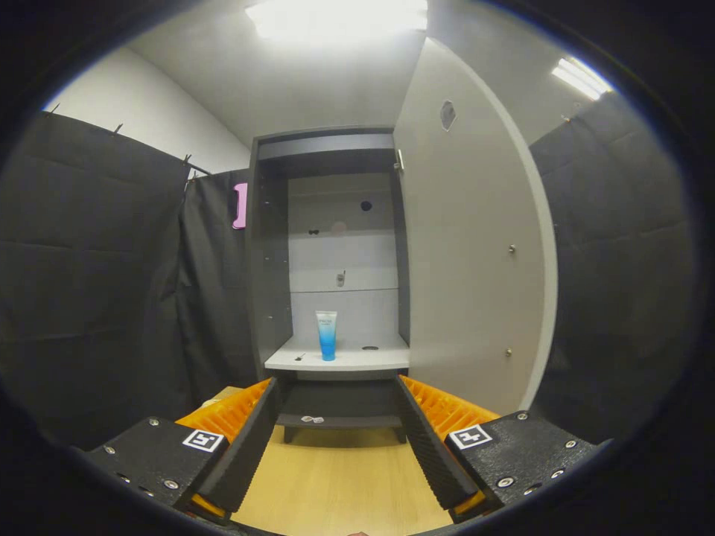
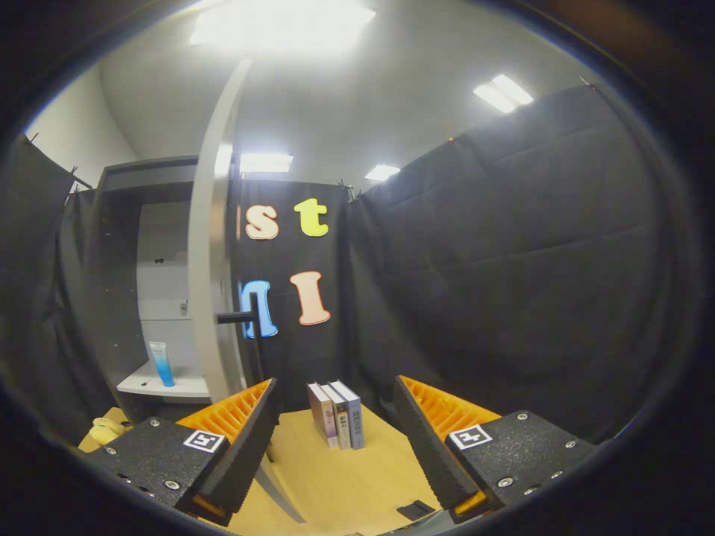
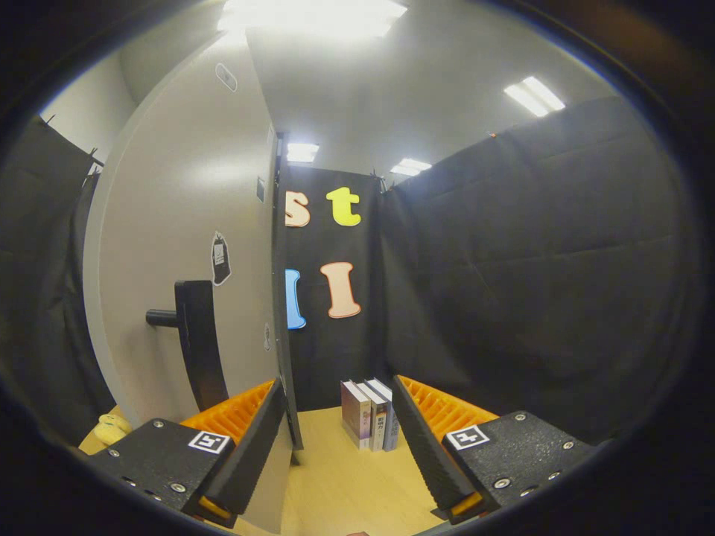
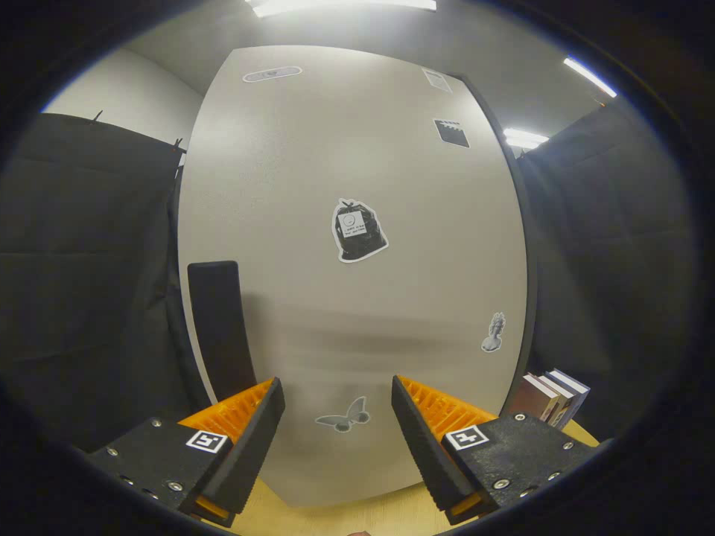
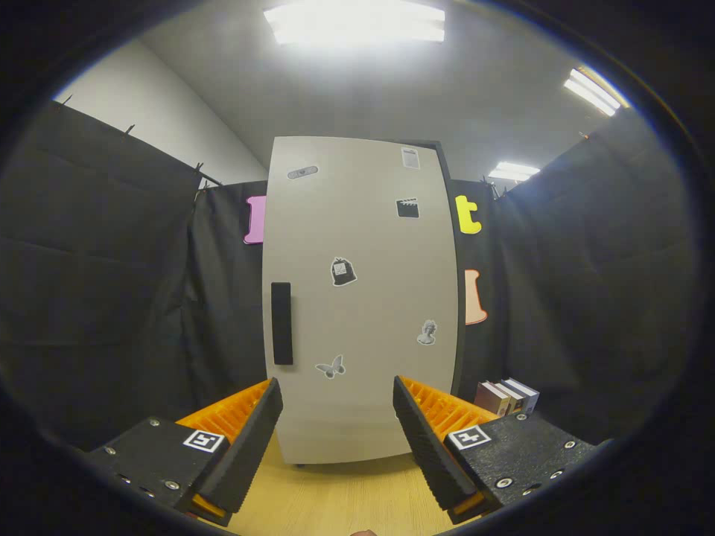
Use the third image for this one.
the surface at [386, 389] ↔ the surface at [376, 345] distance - 705 mm
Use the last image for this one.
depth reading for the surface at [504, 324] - 1139 mm
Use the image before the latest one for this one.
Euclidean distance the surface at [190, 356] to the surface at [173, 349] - 82 mm
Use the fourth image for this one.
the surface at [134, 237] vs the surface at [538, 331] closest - The surface at [134, 237]
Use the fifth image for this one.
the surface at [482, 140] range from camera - 2218 mm
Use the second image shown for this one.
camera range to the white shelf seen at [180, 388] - 388 mm
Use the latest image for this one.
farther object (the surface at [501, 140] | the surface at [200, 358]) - The surface at [501, 140]
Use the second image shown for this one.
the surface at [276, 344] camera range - 1144 mm
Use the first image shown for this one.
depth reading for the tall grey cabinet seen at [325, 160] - 621 mm
